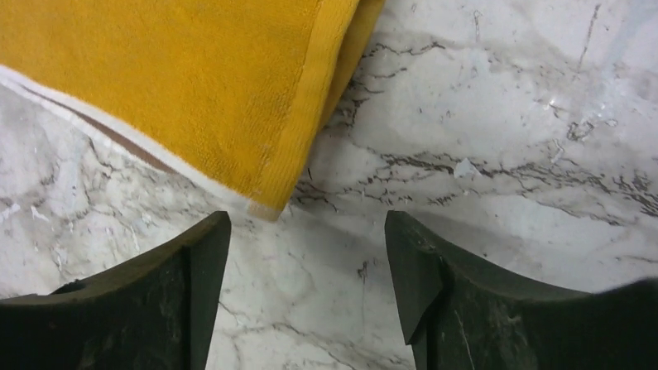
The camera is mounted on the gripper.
Question: Give the straight-line distance between the towel located at column 202, row 61 and the tool tip. Answer in centimetres.
Answer: 9.0 cm.

